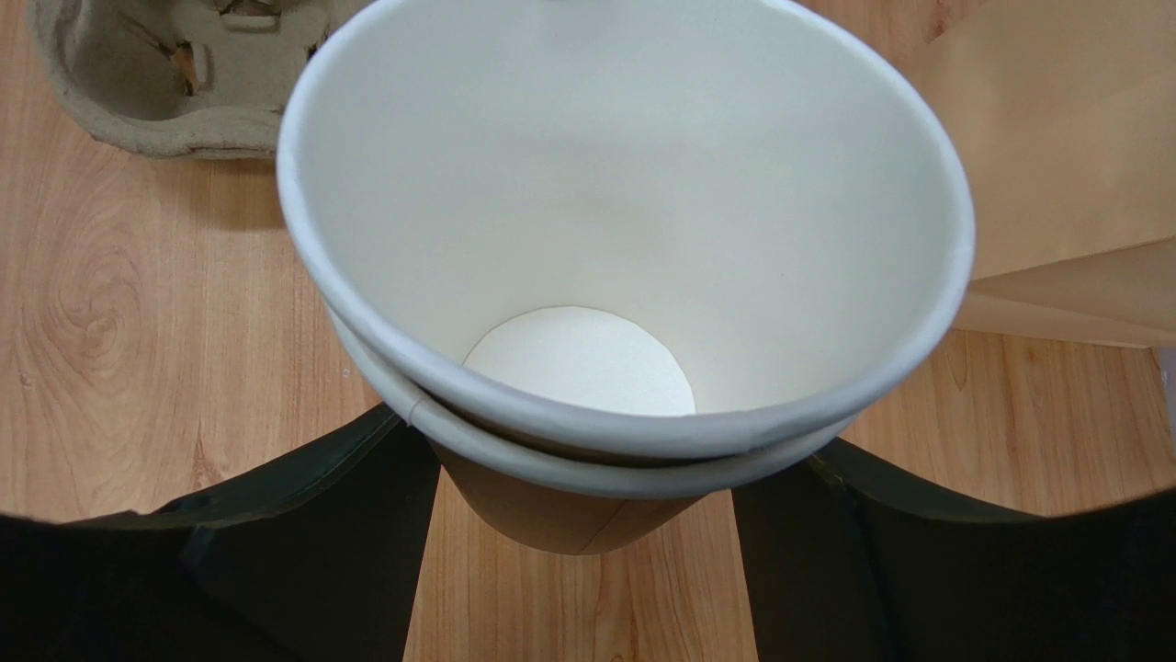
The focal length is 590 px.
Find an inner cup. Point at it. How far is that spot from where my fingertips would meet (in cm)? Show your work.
Where the fingertips would meet: pixel (578, 397), depth ~ 14.9 cm
Inner cup: pixel (667, 164), depth ~ 11.8 cm
Ahead = object depth - fingertip depth = 11.8 - 14.9 = -3.1 cm
Right of the fingertips ~ 1.8 cm
Down from the fingertips ~ -5.0 cm
Total distance = sqrt(ahead**2 + right**2 + down**2) = sqrt((-3.1)**2 + 1.8**2 + (-5.0)**2) = 6.2 cm
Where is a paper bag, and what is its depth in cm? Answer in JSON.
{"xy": [1043, 79], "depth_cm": 21.0}
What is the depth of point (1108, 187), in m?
0.185
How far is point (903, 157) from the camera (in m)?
0.086
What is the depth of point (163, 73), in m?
0.214
